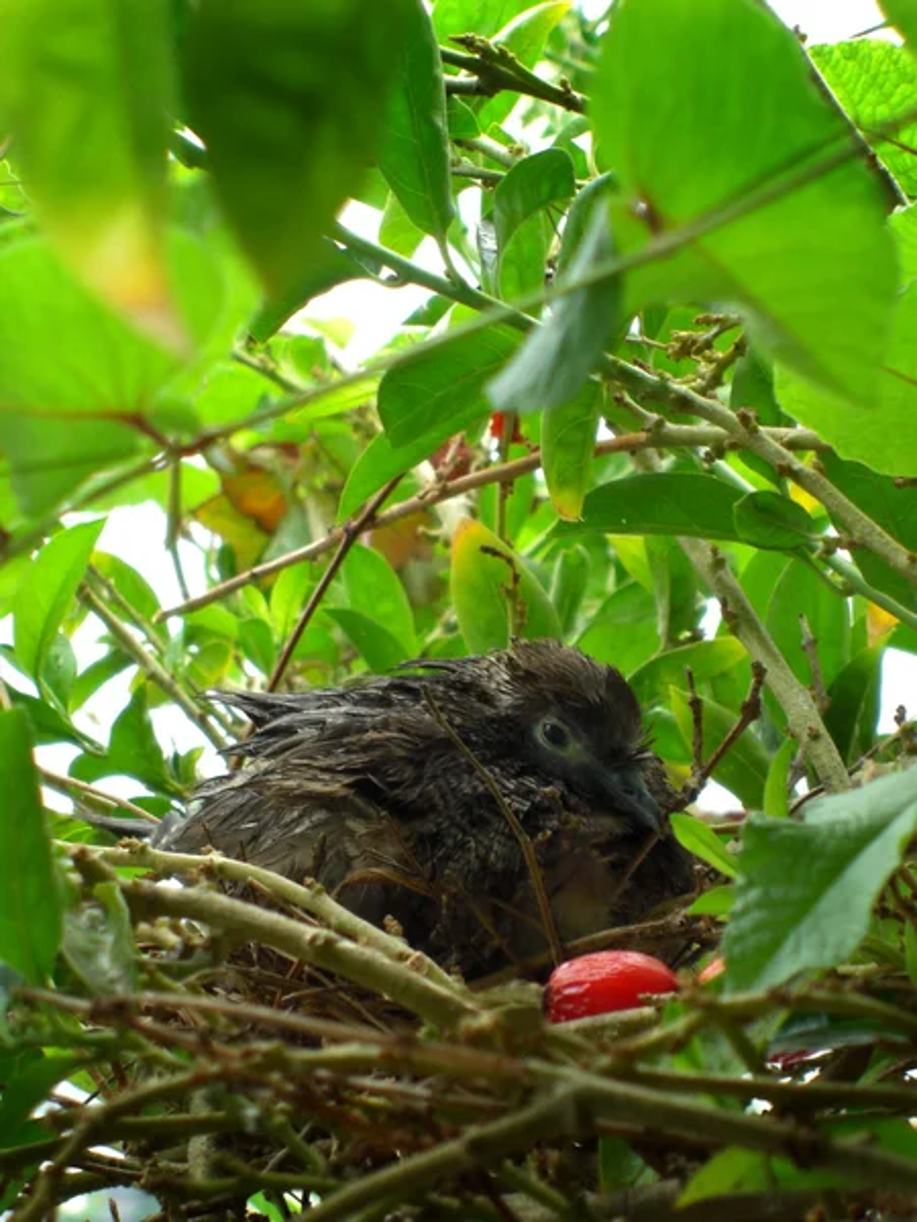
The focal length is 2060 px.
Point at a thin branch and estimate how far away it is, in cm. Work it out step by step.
Position in the image: (469, 485)
Endpoints: (157, 614), (805, 430)
Apparent size = sqrt((805 - 157)**2 + (614 - 430)**2) = 674 px
Physical size ~ 14.2 cm
Distance from the camera = focal length * physical size / apparent size = 2060 * 14.2 / 674 = 43.4 cm
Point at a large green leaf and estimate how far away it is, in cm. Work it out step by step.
Position in the image: (659, 508)
Endpoints: (555, 528), (740, 497)
Apparent size = sqrt((740 - 555)**2 + (528 - 497)**2) = 188 px
Physical size ~ 3.6 cm
Distance from the camera = focal length * physical size / apparent size = 2060 * 3.6 / 188 = 39.4 cm
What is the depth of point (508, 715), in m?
0.484
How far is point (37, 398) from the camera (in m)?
0.248
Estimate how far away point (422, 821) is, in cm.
44.9
